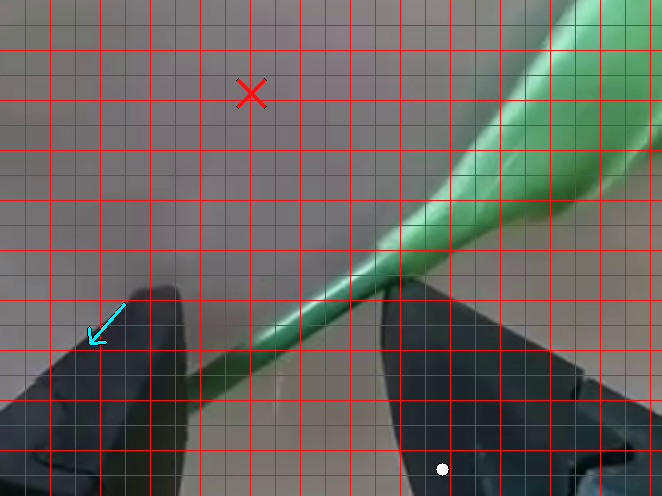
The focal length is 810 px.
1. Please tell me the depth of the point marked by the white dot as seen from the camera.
3.5 inches
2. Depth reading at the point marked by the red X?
3.8 inches
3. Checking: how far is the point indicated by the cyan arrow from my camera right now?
3.2 inches
